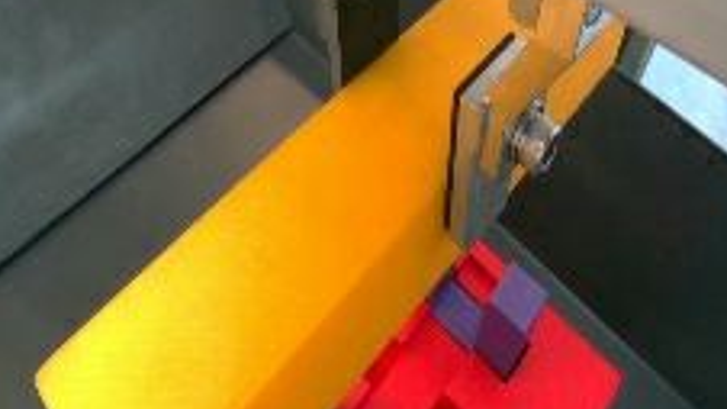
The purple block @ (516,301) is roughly 28 mm across.
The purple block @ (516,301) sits 335 mm from the camera.
